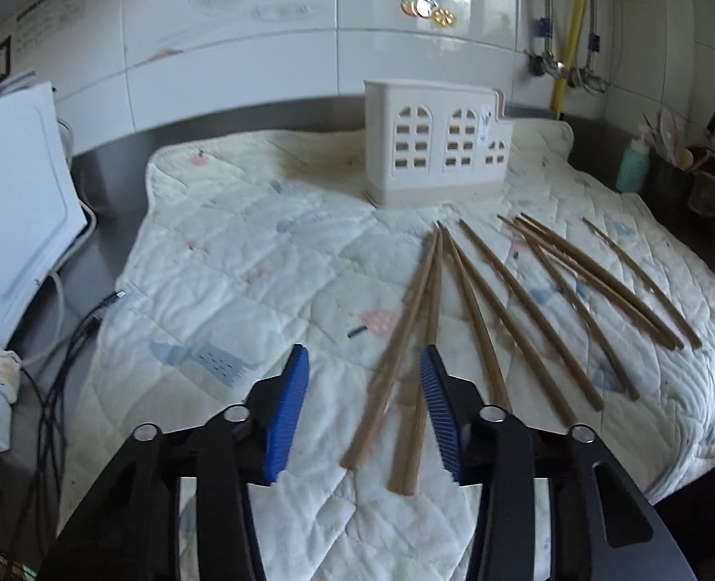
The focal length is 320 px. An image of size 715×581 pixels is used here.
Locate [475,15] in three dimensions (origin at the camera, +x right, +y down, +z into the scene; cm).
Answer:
(19.8, -46.0, 35.4)

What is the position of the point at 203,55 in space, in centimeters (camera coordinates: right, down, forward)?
(-22.6, -33.4, 32.3)

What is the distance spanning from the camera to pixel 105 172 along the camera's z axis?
1.212ft

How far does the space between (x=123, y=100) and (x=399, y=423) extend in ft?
1.80

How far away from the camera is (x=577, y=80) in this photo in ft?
1.41

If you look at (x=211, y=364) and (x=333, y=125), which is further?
(x=333, y=125)

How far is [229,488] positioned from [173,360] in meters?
0.17

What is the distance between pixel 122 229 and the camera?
1.216ft

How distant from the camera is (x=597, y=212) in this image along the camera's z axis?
0.36 m

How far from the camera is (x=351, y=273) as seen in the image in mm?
263

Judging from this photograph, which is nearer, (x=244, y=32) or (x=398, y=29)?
(x=244, y=32)

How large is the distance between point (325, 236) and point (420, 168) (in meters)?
0.13

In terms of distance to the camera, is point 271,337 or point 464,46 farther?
point 464,46

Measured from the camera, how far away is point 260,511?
0.12 meters

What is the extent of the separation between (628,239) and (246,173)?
55.0cm

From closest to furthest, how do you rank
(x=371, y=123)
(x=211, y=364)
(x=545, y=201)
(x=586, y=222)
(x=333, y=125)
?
1. (x=211, y=364)
2. (x=371, y=123)
3. (x=586, y=222)
4. (x=545, y=201)
5. (x=333, y=125)

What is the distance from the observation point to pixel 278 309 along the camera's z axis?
231 mm

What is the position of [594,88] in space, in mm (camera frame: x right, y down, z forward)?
(479, -400, 404)

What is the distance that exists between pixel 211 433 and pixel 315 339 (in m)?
0.14

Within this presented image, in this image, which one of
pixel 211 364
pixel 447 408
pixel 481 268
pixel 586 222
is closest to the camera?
pixel 447 408

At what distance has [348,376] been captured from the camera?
18.7cm

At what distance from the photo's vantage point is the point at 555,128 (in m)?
0.48
